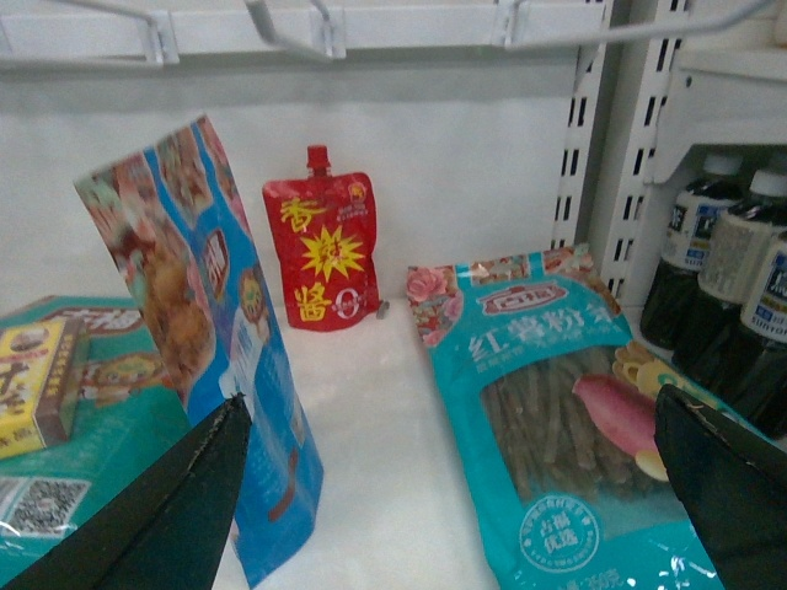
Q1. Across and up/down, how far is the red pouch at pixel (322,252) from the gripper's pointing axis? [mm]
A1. 84 mm to the left, then 123 mm down.

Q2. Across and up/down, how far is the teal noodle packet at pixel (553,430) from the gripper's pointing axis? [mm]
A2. 89 mm to the right, then 162 mm down.

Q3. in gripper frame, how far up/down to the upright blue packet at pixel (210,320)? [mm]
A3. 38 mm down.

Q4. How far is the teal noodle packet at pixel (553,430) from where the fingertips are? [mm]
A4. 244 mm.

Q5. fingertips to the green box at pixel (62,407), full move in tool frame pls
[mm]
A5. 218 mm to the left, then 136 mm down, then 154 mm forward.

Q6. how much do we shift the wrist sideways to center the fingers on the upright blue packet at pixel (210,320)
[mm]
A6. 88 mm to the left.

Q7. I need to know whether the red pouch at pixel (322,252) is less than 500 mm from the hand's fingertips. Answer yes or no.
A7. Yes.

